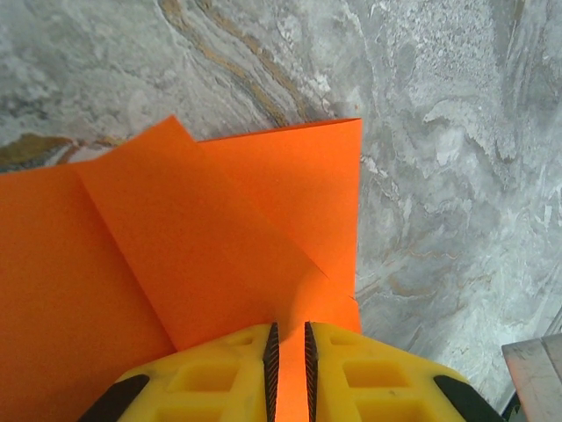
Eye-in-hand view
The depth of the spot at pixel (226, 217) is 7.4 centimetres.
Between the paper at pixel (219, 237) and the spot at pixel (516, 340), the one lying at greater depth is the spot at pixel (516, 340).
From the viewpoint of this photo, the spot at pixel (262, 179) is 7.8 centimetres away.
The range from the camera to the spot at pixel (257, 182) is 7.8 centimetres.
